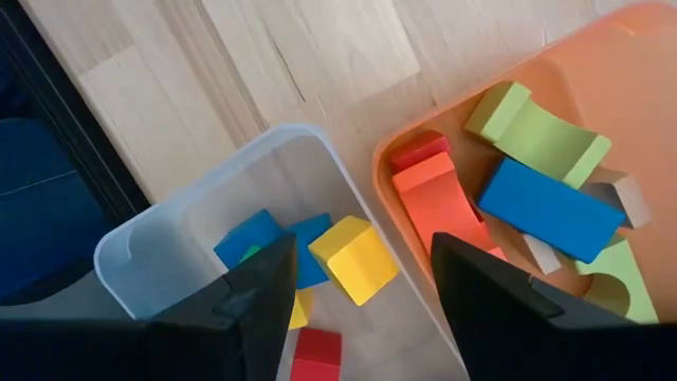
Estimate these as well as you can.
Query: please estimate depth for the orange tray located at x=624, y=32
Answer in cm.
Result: 18.4
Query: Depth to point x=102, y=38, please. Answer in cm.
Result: 19.9
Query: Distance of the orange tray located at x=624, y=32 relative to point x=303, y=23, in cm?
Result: 17.5
